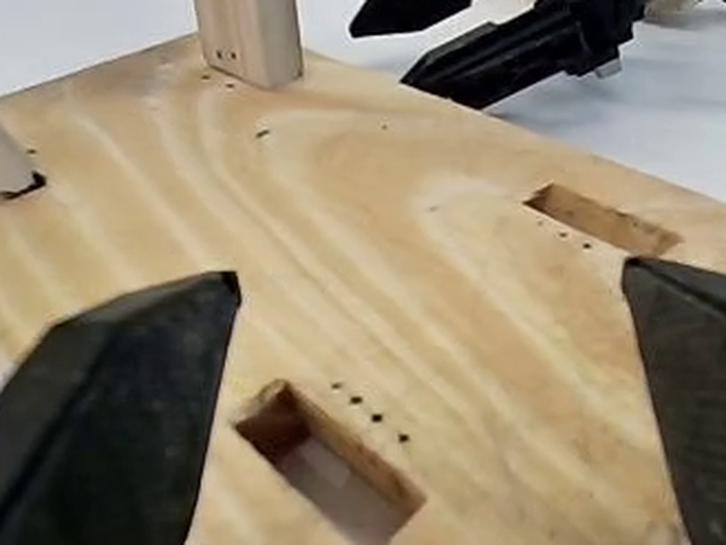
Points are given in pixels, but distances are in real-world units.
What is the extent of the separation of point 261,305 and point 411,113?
0.105m

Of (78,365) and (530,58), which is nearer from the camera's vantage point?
(78,365)

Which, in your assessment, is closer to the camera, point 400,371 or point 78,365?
point 78,365

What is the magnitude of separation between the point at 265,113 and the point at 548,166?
0.105 m

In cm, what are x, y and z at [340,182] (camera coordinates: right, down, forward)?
(-0.7, -2.8, 20.6)

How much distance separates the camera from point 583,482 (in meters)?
0.124

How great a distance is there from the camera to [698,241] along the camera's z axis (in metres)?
0.159

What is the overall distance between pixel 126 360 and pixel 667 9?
347 millimetres

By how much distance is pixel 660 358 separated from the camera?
0.277ft

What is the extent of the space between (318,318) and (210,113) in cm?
12.1

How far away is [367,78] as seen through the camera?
0.859 feet

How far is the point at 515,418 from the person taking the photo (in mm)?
135

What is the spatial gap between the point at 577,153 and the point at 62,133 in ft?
0.587

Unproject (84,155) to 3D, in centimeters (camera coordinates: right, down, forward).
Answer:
(-9.5, -4.0, 23.2)

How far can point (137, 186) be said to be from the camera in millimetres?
215

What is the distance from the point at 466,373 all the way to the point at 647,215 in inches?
3.04

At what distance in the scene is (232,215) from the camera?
199 mm

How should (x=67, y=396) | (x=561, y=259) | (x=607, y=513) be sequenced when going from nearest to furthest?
1. (x=67, y=396)
2. (x=607, y=513)
3. (x=561, y=259)

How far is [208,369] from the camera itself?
92 millimetres

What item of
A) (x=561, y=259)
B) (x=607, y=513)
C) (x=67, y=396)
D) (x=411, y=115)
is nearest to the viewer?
(x=67, y=396)

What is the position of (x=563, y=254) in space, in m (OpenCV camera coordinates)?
(0.053, -0.005, 0.172)

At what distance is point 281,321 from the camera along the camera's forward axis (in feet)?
0.533
